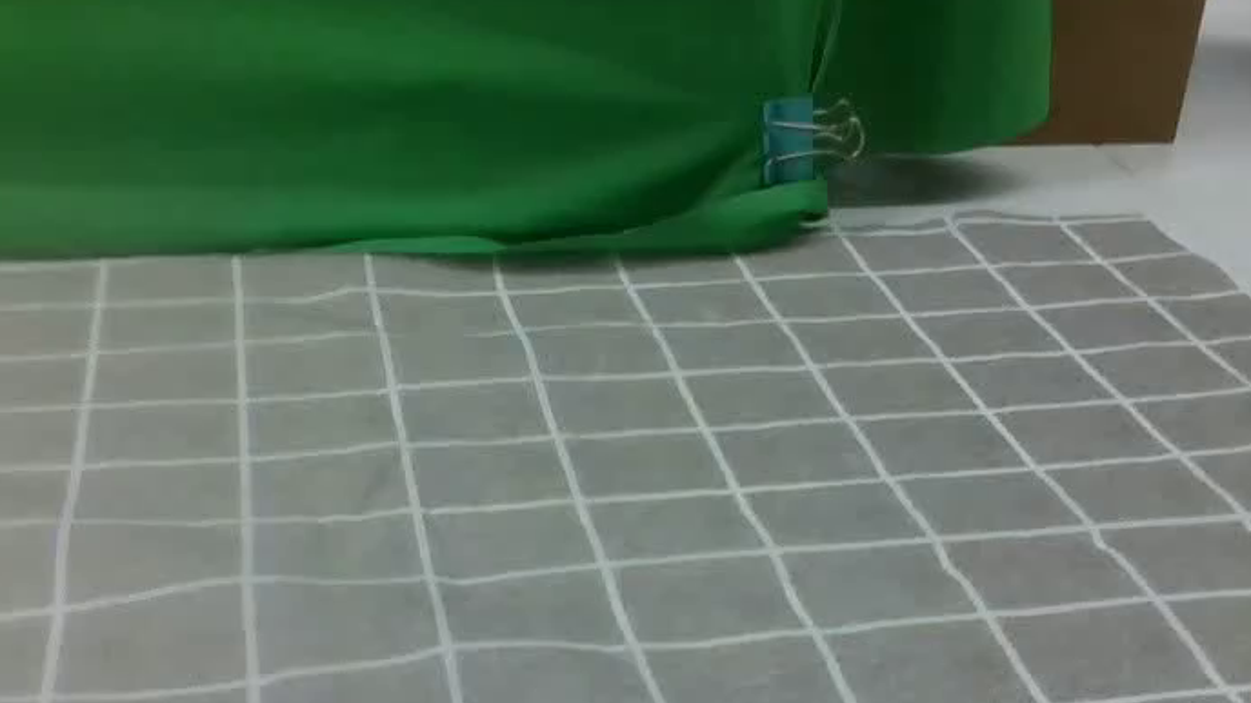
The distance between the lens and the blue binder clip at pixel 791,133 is six hundred twenty-seven millimetres.
